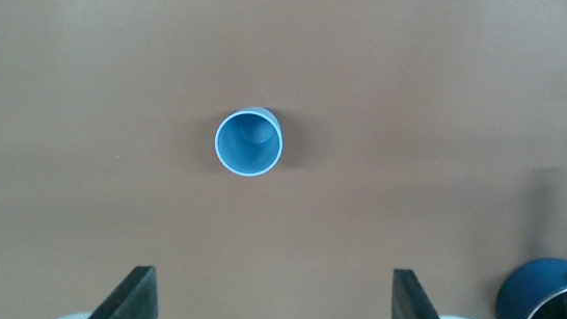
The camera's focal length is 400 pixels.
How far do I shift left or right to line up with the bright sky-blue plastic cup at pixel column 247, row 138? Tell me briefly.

Maybe 0.066 m to the left.

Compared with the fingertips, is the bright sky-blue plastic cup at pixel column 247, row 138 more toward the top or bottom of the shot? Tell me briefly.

The bright sky-blue plastic cup at pixel column 247, row 138 is nearer the top of the shot than the fingertips.

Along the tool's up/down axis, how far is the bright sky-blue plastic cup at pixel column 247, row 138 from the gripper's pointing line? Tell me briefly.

Jog 0.004 m up.

